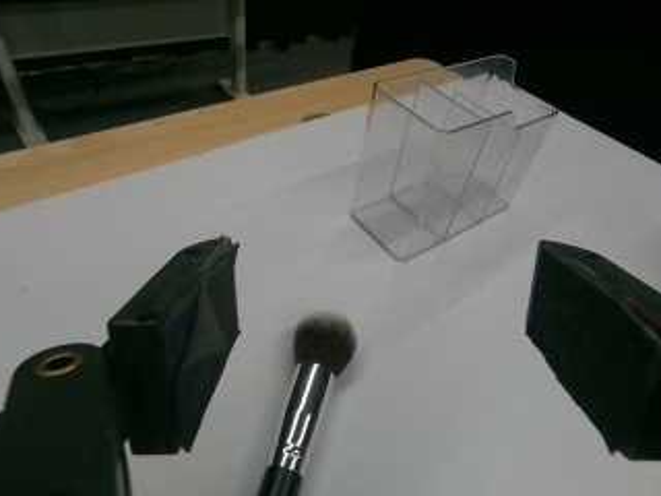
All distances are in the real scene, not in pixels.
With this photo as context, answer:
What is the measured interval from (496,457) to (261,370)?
127 mm

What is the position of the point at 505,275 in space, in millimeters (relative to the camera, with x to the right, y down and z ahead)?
(121, 19, 309)

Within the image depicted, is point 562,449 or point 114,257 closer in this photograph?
point 562,449

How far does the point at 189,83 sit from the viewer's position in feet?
6.245

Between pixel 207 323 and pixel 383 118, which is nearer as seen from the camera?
pixel 207 323

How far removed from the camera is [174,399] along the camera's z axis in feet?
0.232

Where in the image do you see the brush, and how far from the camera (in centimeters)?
[304, 397], 21.2 centimeters

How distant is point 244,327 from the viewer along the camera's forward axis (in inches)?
10.07

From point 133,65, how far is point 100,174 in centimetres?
187.4

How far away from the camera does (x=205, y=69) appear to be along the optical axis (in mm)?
2017

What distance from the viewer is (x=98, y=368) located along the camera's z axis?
0.212 feet

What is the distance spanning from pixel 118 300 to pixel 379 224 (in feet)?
0.556

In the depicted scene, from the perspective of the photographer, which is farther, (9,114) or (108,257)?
(9,114)

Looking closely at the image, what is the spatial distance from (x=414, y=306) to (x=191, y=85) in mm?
1870

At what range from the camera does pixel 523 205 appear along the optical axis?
36.9 centimetres

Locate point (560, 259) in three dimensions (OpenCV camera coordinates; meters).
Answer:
(0.046, 0.002, 0.088)

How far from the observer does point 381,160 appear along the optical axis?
28.1 cm

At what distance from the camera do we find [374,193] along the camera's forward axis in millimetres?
300
